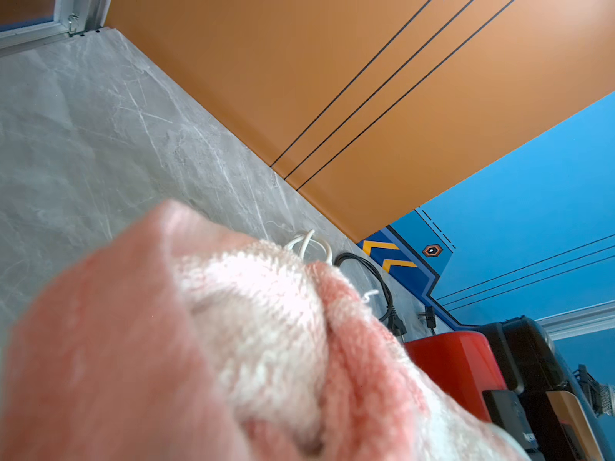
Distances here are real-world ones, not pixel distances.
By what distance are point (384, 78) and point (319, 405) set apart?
0.434m

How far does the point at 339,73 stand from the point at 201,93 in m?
0.240

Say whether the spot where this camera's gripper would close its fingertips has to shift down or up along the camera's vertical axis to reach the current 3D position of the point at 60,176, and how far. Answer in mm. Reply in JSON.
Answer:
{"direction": "up", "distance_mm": 98}

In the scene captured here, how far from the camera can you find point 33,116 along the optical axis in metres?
0.255

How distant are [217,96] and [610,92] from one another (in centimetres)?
60.4

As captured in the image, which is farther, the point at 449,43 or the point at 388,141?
the point at 388,141

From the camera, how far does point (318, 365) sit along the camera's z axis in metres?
0.073

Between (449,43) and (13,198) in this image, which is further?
(449,43)

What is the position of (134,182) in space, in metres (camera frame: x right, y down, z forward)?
(-0.196, -0.051, 0.297)

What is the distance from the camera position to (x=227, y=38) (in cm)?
38.5

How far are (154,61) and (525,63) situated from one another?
1.842 feet

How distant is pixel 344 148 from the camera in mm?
483

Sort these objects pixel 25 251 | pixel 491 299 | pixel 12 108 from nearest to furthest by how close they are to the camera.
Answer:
1. pixel 25 251
2. pixel 12 108
3. pixel 491 299

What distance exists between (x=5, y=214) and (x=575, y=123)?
0.709m

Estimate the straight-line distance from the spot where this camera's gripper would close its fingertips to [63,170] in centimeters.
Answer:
30.2

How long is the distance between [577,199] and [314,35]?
1.850ft

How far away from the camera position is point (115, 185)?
281 mm

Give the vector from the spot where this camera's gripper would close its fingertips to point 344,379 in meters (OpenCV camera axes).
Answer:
(0.009, -0.010, -0.024)

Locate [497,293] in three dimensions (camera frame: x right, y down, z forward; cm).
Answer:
(52.2, 16.1, 70.2)

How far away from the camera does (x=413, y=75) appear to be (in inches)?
15.16

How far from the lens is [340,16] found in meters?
0.350

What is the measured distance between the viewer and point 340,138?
46.8 centimetres

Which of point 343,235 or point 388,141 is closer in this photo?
point 388,141

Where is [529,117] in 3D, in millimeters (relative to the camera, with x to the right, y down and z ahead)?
(353, -168, 401)

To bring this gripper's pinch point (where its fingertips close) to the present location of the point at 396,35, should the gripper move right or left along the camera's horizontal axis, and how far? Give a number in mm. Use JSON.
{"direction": "right", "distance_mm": 123}

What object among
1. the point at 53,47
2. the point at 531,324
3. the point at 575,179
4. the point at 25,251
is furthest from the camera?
the point at 575,179

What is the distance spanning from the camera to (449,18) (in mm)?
335
